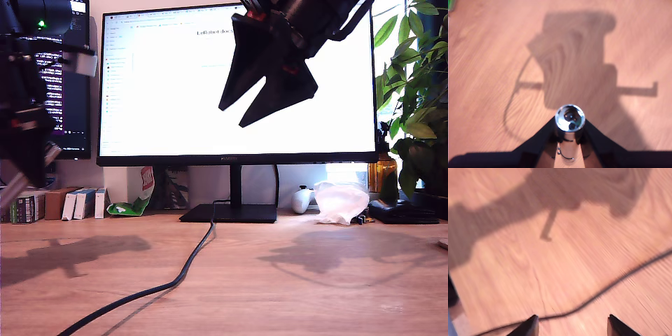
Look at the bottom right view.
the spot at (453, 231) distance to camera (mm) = 412
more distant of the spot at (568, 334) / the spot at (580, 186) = spot at (580, 186)
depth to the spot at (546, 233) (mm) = 346
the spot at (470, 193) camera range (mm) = 420
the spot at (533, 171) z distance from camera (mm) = 383
